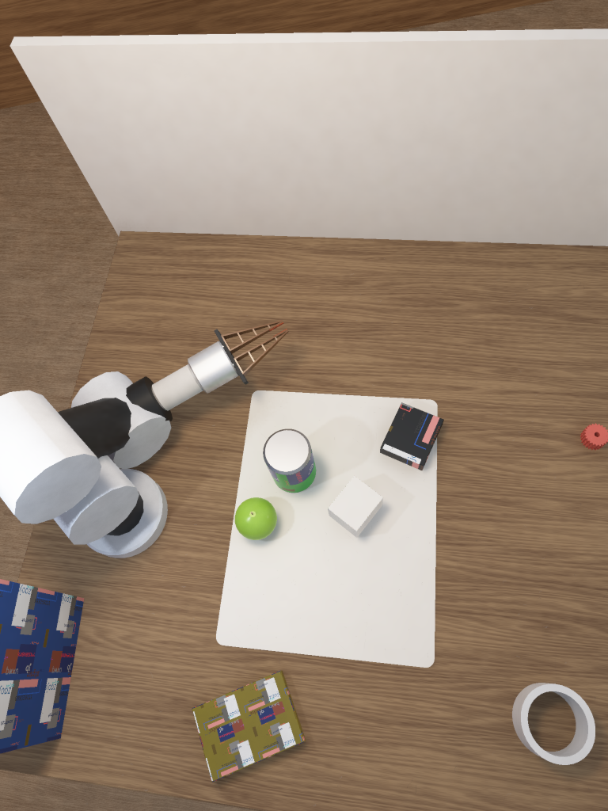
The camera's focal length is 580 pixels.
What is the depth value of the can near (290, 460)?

About 87.6cm.

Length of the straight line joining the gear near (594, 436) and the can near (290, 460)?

About 49.5cm.

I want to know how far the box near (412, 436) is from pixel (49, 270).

About 197.0cm.

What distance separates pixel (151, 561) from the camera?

About 94.7cm.

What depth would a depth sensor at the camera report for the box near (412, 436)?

About 96.1cm.

